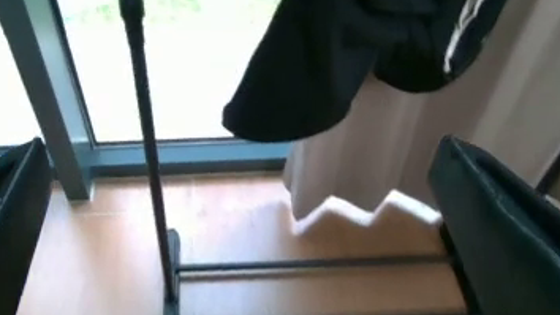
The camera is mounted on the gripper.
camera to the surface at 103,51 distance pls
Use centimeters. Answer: 133.3
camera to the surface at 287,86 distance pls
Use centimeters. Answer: 71.6
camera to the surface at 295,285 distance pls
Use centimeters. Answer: 134.7
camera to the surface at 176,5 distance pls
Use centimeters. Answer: 122.3
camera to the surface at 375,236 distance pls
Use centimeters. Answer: 147.2
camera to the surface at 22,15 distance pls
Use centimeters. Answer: 105.3
